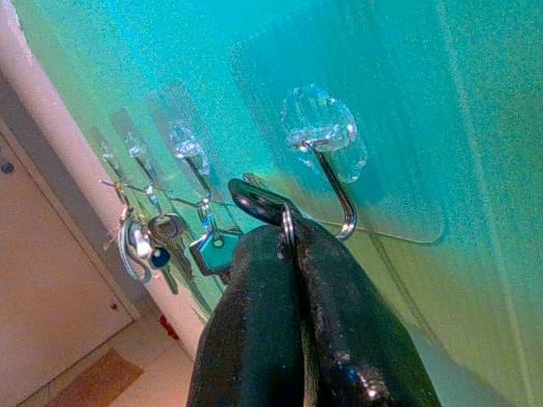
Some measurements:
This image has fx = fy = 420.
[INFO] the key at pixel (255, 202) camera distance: 109 millimeters
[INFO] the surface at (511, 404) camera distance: 99 millimeters
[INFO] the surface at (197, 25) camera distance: 110 millimeters
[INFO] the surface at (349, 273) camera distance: 80 millimeters
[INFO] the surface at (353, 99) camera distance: 83 millimeters
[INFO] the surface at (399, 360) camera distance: 65 millimeters
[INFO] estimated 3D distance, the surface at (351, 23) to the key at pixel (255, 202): 50 millimeters
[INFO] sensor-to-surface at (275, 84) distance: 98 millimeters
